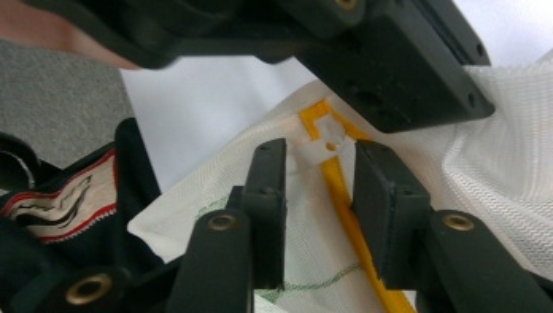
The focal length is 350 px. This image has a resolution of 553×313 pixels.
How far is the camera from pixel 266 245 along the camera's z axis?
0.223 ft

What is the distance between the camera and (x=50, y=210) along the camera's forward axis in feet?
0.789

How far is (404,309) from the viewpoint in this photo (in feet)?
0.347

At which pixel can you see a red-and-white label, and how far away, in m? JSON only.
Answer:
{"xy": [58, 196], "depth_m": 0.260}

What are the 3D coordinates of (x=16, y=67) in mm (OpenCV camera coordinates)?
(-874, -301, 1188)

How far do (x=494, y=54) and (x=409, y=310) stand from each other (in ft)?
0.316

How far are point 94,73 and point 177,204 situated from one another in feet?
3.732

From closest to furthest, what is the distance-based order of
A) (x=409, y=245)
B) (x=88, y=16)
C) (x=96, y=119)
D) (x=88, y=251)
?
(x=88, y=16)
(x=409, y=245)
(x=88, y=251)
(x=96, y=119)

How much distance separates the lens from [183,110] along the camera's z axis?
0.154m

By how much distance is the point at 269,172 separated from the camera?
79 mm

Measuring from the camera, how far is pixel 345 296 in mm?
117

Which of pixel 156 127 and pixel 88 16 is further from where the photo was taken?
pixel 156 127

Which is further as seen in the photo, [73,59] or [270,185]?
[73,59]

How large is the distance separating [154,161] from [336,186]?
8.3 centimetres

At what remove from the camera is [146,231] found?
13.0 cm

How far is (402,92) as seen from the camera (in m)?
0.064

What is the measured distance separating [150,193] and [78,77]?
1089mm

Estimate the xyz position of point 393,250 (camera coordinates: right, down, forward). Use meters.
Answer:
(0.023, 0.018, 0.066)
